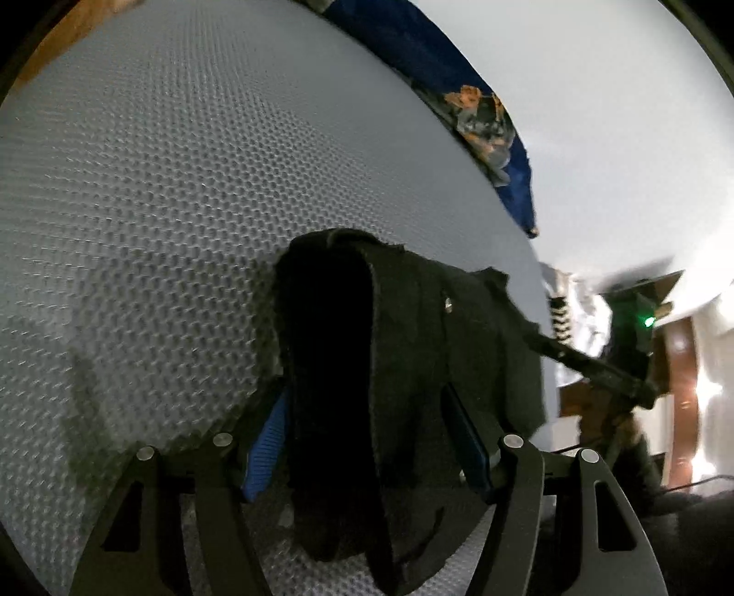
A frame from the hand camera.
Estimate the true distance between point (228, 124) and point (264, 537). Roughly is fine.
21 cm.
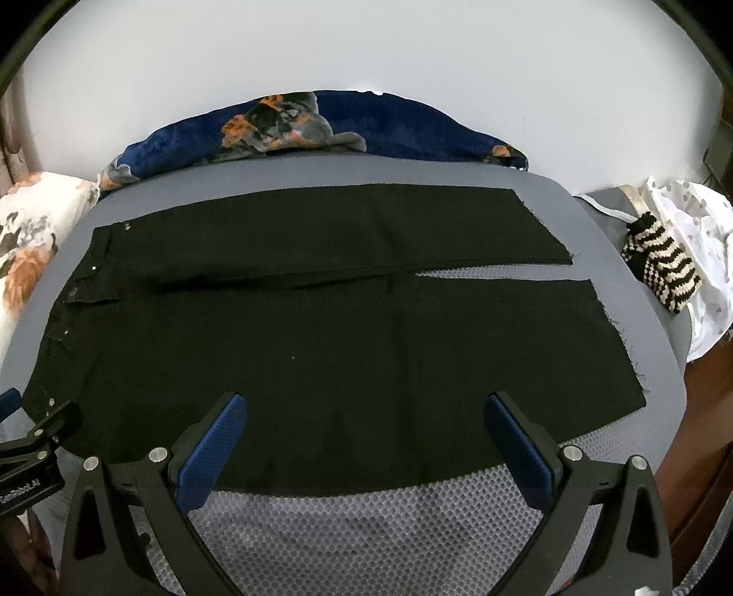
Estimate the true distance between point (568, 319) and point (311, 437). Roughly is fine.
31 cm.
